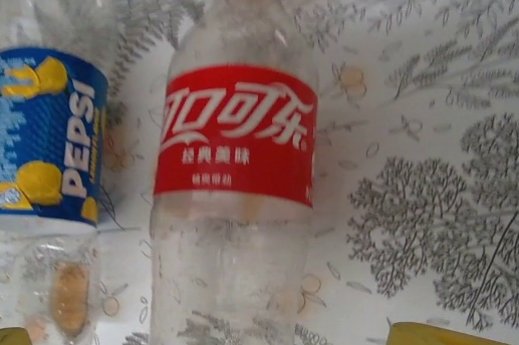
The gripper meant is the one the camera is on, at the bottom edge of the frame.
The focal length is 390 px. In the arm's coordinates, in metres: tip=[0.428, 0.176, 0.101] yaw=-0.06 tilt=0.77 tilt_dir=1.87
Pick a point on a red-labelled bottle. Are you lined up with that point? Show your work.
Red-labelled bottle: pixel (232, 214)
Where the gripper would land if lowered straight down: (271, 324)
Offset right in the picture ≈ 0.000 m
Offset up in the picture ≈ 0.038 m
Picture right, in the arm's axes = (cos(yaw), sin(yaw)) = (cos(-0.06), sin(-0.06)) = (0.998, -0.060)
Picture up, in the arm's axes = (-sin(yaw), cos(yaw)) = (0.060, 0.998)
Move = offset right × picture right + offset up × picture up = 0.000 × (0.998, -0.060) + 0.038 × (0.060, 0.998) = (0.002, 0.038) m
New position = tip + move = (0.428, 0.176) + (0.002, 0.038) = (0.430, 0.214) m
Length of the move = √(0.002² + 0.038²) = 0.038 m
Lined up (within 0.02 m)? 0.038 ≥ 0.02, so no
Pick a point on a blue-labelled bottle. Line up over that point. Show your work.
Blue-labelled bottle: pixel (24, 269)
Where the gripper would land if lowered straight down: (271, 324)
Offset right in the picture ≈ -0.135 m
Offset up in the picture ≈ 0.030 m
Picture right, in the arm's axes = (cos(yaw), sin(yaw)) = (cos(-0.06), sin(-0.06)) = (0.998, -0.060)
Picture up, in the arm's axes = (-sin(yaw), cos(yaw)) = (0.060, 0.998)
Move = offset right × picture right + offset up × picture up = -0.135 × (0.998, -0.060) + 0.030 × (0.060, 0.998) = (-0.133, 0.038) m
New position = tip + move = (0.428, 0.176) + (-0.133, 0.038) = (0.295, 0.214) m
Length of the move = √((-0.133)² + 0.038²) = 0.138 m
Lined up before moving (within 0.02 m)? 0.138 ≥ 0.02, so no
